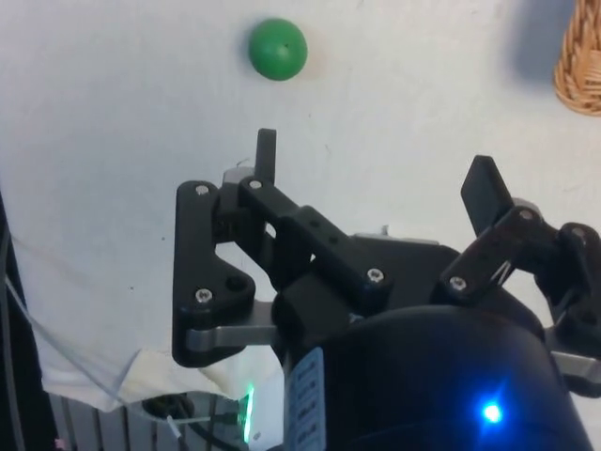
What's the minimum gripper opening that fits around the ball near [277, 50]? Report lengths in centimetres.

4.3 centimetres

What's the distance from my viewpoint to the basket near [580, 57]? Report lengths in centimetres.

38.2 centimetres

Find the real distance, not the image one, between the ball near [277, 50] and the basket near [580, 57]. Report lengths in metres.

0.204 metres

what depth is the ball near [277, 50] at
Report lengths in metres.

0.409 metres

